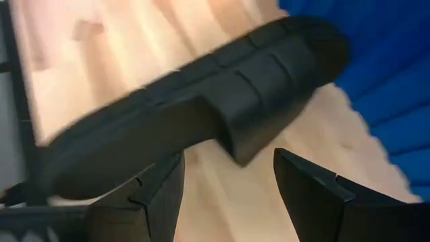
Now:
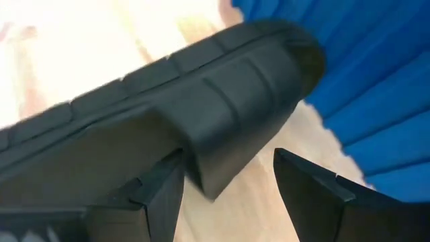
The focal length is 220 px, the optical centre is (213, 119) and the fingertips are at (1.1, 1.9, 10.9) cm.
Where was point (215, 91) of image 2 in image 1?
[245, 81]
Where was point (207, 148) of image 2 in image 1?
[238, 125]
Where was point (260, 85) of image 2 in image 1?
[282, 76]
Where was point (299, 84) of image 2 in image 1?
[317, 74]
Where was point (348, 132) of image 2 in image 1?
[374, 113]
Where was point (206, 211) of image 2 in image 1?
[236, 175]
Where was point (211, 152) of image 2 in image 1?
[241, 128]
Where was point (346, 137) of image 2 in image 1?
[372, 118]
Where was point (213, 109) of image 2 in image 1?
[242, 95]
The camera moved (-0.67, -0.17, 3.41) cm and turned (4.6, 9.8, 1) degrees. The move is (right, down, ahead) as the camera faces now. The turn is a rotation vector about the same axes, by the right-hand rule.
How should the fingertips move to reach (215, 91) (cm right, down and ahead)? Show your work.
Match in image 1: (245, 81)
Lens distortion: small
Corrected for the turn = (245, 81) rotated by (-4.6, -9.8, -1) degrees = (206, 99)
Disparity in x = 206 - 215 = -9 px, too small to triangulate
Depth by eye ≈ 10.8 cm
Right of the camera = (x - centre x) × depth / focal length = (215 - 213) × 10.8 / 220 = 0.1 cm
Down from the camera = (y - centre y) × depth / focal length = (91 - 119) × 10.8 / 220 = -1.4 cm
Offset = (right, down, depth) - fingertips = (0.1, -1.4, 10.8) - (1.1, 1.9, 10.9) = (-1.0, -3.3, -0.1) cm
Would the fingertips close on that exact spot? no
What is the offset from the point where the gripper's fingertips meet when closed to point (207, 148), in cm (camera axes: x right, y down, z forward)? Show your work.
Match in image 1: (238, 125)
Lens distortion: small
Corrected for the turn = (238, 125) rotated by (-4.6, -9.8, -1) degrees = (201, 143)
Disparity in x = 201 - 207 = -6 px, too small to triangulate
Depth by eye ≈ 10.2 cm
Right of the camera = (x - centre x) × depth / focal length = (207 - 213) × 10.2 / 220 = -0.3 cm
Down from the camera = (y - centre y) × depth / focal length = (148 - 119) × 10.2 / 220 = 1.3 cm
Offset = (right, down, depth) - fingertips = (-0.3, 1.3, 10.2) - (1.1, 1.9, 10.9) = (-1.4, -0.6, -0.7) cm
Would the fingertips close on that exact spot? yes
